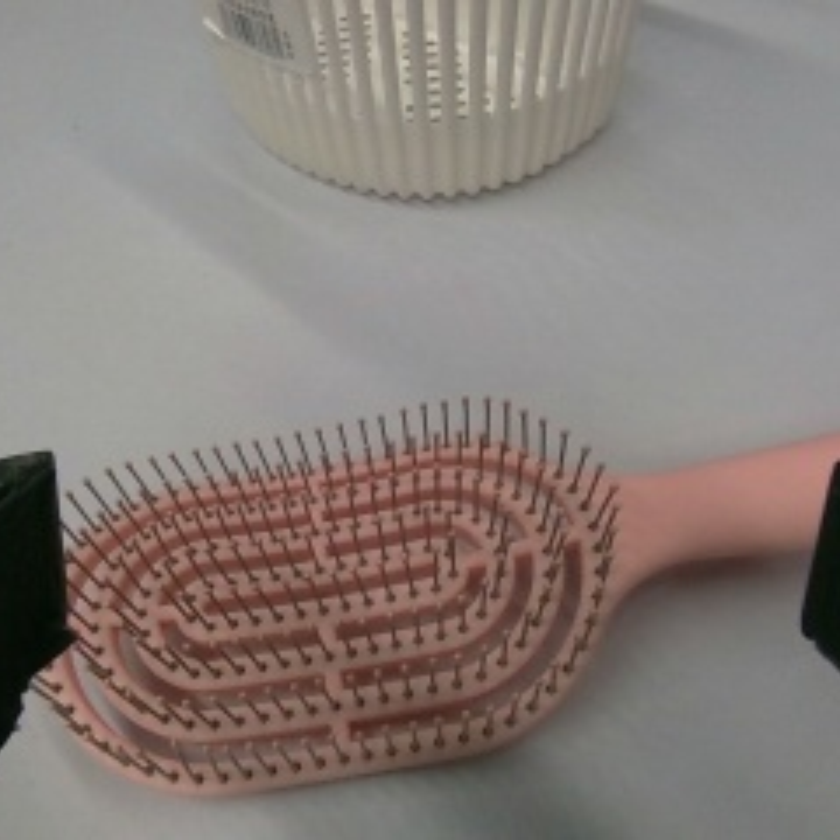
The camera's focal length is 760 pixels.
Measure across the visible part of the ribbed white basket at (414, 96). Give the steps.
Actual size ≈ 12.3 cm
Edge pixels: (232, 99), (614, 99)
Size in the image = 614 - 232 = 382 px
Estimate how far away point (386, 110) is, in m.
0.215
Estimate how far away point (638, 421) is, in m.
0.189
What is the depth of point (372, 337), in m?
0.215
